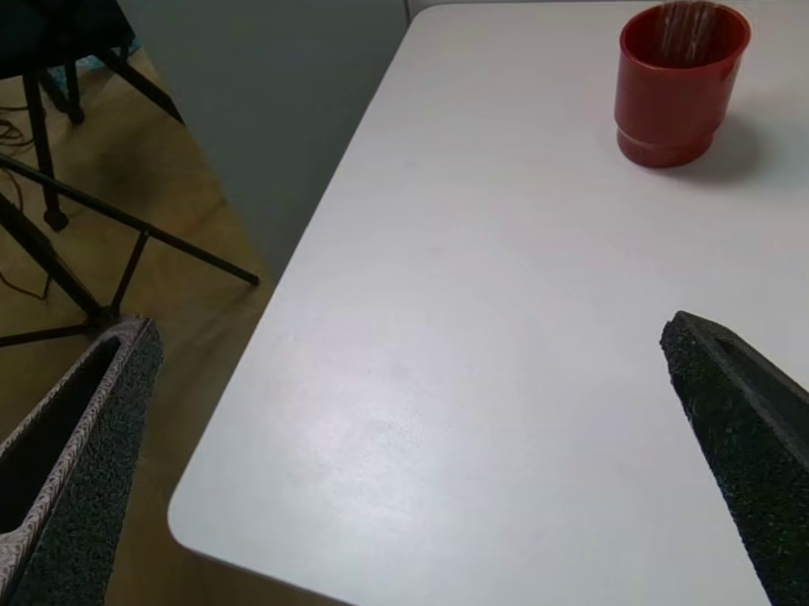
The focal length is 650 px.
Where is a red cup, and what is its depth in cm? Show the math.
Location: (672, 98)
Edges: (618, 80), (731, 89)
Span in the image = √((731 − 618)² + (89 − 80)²) = 113 px
Real span ≈ 7.4 cm
Distance from the camera = focal length × real span / span in the image = 650 × 7.4 / 113 = 42.6 cm
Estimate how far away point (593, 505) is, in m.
0.374
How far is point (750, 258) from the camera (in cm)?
43.6
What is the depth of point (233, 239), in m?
1.806
